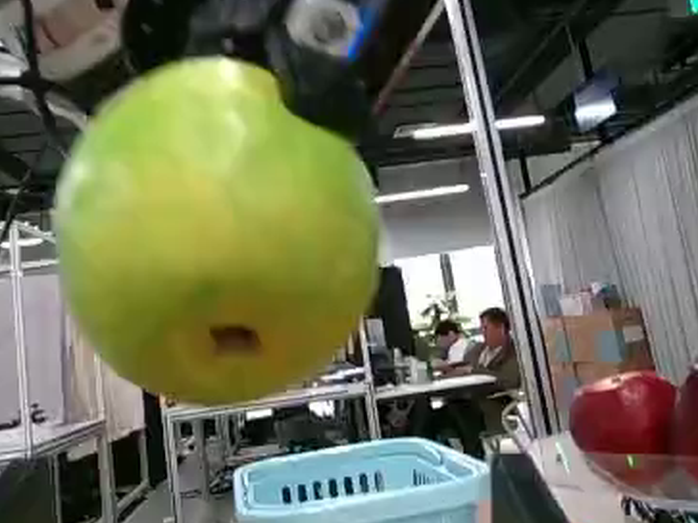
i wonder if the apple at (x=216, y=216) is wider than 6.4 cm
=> yep
